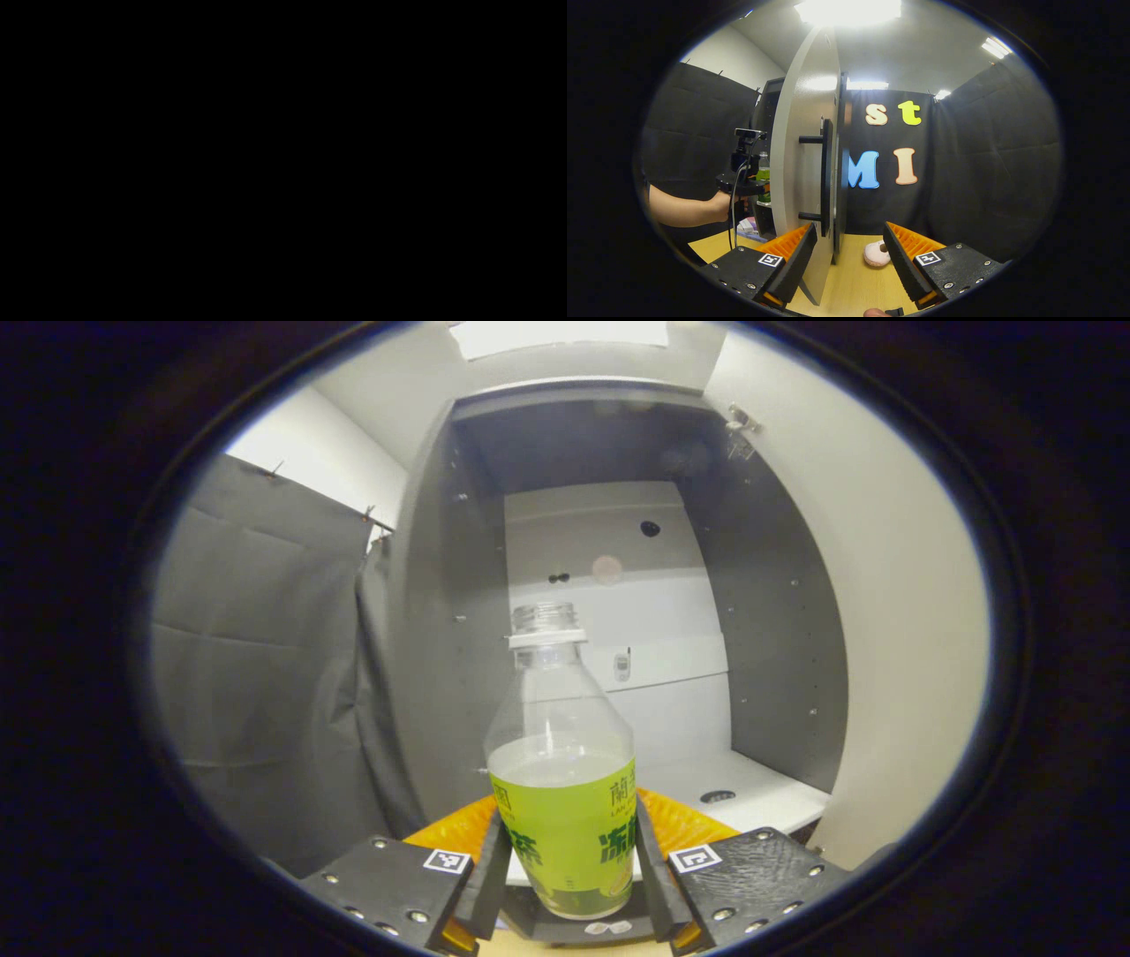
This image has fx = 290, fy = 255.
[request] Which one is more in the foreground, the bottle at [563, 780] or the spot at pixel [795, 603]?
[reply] the bottle at [563, 780]
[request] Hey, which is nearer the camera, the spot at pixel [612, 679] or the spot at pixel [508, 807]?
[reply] the spot at pixel [508, 807]
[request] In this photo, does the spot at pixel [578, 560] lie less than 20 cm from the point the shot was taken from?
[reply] no
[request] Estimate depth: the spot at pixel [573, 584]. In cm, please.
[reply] 35.2 cm
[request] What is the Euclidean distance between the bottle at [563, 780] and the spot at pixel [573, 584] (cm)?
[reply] 29.7 cm
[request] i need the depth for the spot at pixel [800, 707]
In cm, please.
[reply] 18.7 cm
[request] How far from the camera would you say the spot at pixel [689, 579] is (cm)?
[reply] 33.5 cm
